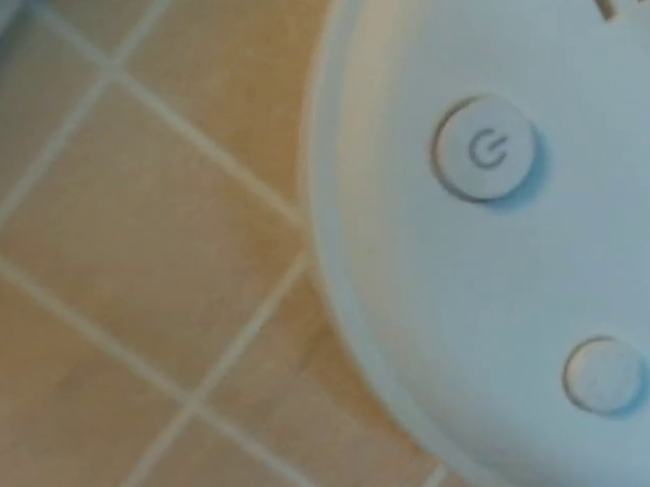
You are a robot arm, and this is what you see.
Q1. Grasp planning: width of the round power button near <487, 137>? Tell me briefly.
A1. Just about 0.6 inches.

